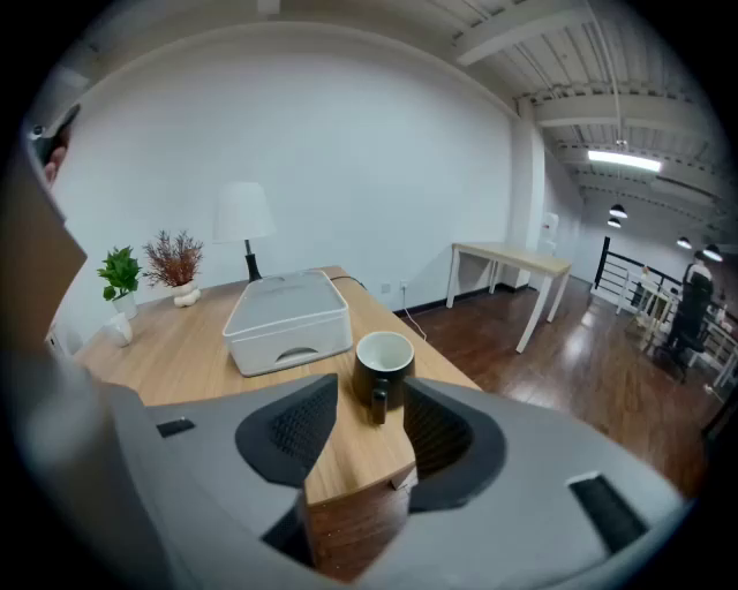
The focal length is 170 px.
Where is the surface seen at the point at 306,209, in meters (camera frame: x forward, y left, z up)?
(1.059, 0.425, 0.565)

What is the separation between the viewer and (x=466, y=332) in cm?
139.9

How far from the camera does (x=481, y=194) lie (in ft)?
4.951

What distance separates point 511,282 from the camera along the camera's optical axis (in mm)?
2015

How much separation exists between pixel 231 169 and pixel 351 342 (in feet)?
4.317

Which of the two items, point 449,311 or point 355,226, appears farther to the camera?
point 449,311

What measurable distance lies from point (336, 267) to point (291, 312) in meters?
0.570

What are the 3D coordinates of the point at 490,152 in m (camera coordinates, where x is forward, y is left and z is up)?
(1.368, -1.336, 1.558)

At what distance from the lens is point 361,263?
1.341 m

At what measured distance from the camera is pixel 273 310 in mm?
271

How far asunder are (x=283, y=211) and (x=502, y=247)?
200.7 cm

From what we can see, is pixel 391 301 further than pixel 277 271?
Yes

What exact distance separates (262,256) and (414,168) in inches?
52.39

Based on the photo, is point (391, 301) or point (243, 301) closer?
point (243, 301)

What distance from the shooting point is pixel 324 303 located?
11.70 inches

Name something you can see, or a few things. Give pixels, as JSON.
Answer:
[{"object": "black cup", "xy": [384, 367]}]

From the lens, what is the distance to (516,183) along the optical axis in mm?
1611

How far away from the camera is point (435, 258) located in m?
1.577
